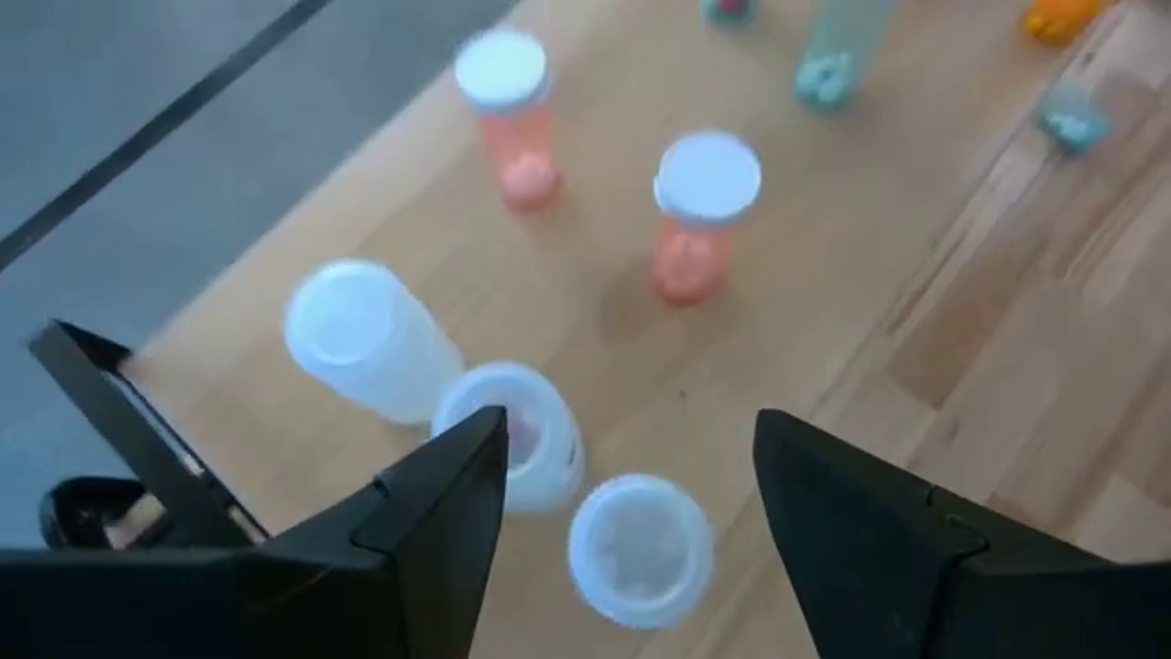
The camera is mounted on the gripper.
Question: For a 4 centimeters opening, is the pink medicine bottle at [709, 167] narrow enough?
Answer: Yes

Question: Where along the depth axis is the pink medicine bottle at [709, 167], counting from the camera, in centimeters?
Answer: About 15.4 centimeters

